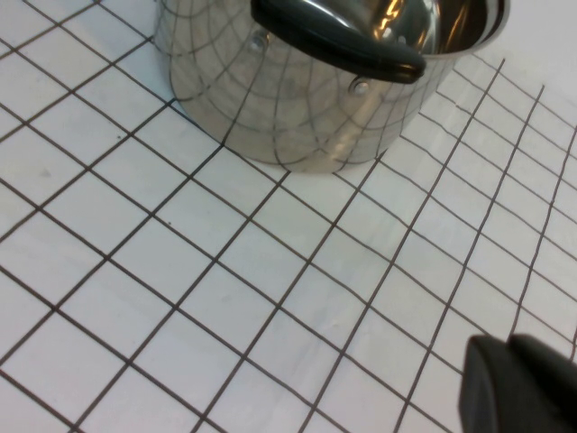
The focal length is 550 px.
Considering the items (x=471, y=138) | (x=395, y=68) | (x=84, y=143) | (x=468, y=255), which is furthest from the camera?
(x=471, y=138)

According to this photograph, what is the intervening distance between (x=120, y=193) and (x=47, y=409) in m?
0.131

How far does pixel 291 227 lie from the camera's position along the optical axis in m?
0.368

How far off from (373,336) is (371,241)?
0.071m

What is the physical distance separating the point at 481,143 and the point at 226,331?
0.974 ft

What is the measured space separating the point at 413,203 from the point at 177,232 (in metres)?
0.184

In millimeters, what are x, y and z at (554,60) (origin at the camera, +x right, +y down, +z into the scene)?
(264, -165, 545)

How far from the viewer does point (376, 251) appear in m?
0.383

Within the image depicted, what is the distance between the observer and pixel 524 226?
0.447m

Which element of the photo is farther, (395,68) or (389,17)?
(389,17)

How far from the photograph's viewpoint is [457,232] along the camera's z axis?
16.49 inches

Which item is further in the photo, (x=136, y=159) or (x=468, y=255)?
(x=468, y=255)

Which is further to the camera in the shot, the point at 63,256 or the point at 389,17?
the point at 389,17

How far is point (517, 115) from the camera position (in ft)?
1.709

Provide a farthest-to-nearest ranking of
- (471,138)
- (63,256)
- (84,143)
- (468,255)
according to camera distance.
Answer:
1. (471,138)
2. (468,255)
3. (84,143)
4. (63,256)

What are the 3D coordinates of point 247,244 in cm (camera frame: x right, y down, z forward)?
(-2.5, 1.1, 35.0)

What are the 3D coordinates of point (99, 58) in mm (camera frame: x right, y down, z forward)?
(-131, -119, 385)

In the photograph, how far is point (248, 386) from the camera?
0.305 m

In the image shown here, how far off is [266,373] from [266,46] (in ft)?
0.589

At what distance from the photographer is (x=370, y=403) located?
1.061 feet

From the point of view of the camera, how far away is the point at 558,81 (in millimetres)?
558

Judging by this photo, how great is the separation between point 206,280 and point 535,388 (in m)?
0.251

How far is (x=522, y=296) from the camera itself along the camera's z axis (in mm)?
408
